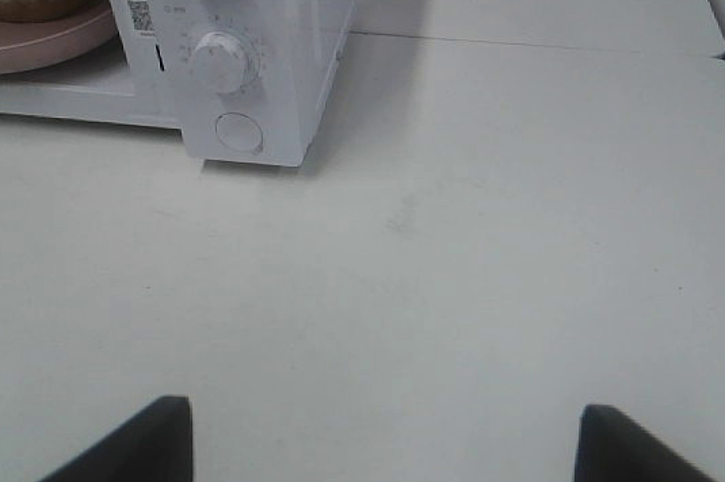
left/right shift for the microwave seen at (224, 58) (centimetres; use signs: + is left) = +10.3
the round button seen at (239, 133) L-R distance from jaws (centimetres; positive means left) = +10.7
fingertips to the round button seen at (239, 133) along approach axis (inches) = 16.4
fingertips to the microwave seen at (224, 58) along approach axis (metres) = 0.372
